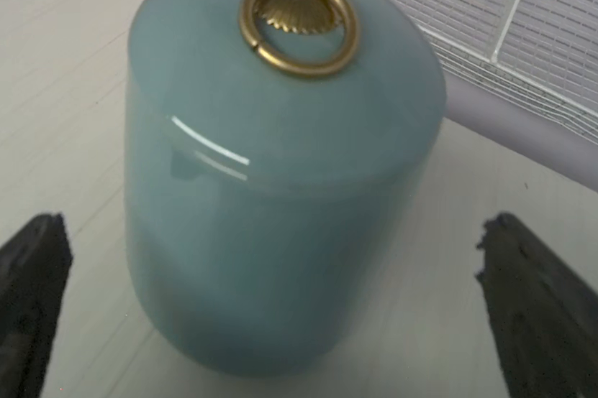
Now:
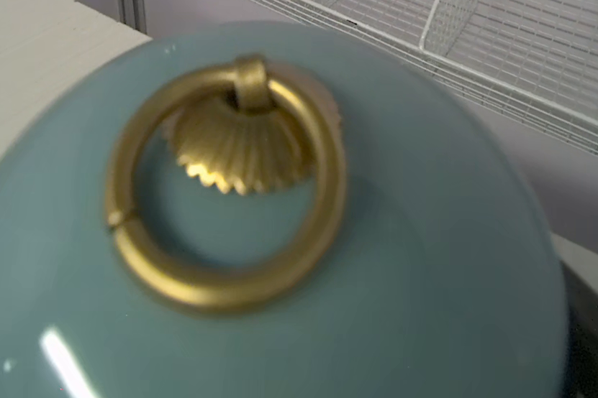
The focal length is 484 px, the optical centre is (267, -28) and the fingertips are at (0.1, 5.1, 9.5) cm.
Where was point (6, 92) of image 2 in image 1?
[20, 2]
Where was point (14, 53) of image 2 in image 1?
out of view
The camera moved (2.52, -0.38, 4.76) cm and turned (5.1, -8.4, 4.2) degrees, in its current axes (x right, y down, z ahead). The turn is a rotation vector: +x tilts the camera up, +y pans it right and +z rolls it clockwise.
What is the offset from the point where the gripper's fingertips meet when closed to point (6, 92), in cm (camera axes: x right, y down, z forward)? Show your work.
Same point in image 1: (20, 2)
Lens distortion: small
Without the rotation = (20, 2) rotated by (-5.1, 8.4, -4.2) degrees = (106, 57)
Disparity in x = 106 − 6 = 100 px
Pixels from centre = 106 − 267 = -161 px
Depth = (focal length × move right − pixels from centre × move ahead) ÷ disparity = (484 × 2.52 − (-161) × 4.76) ÷ 100 = (1219.68 − (-766.36)) ÷ 100 = 1986.04 ÷ 100 = 19.9 cm
Right of the camera ≈ -10.8 cm
Down from the camera ≈ 4.6 cm
From the fingertips = (right, down, depth) − fingertips = (-10.8, 4.6, 19.9) − (0.1, 5.1, 9.5) = (-10.9, -0.5, 10.4) cm
Between the fingers? no
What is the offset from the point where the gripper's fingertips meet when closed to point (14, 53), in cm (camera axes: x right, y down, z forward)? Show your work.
Same point in image 1: out of view, so can't triangulate
Depth by eye ≈ 22.7 cm
Right of the camera ≈ -12.0 cm
Down from the camera ≈ 3.6 cm
From the fingertips = (right, down, depth) − fingertips = (-12.0, 3.6, 22.7) − (0.1, 5.1, 9.5) = (-12.1, -1.5, 13.2) cm
Between the fingers? no
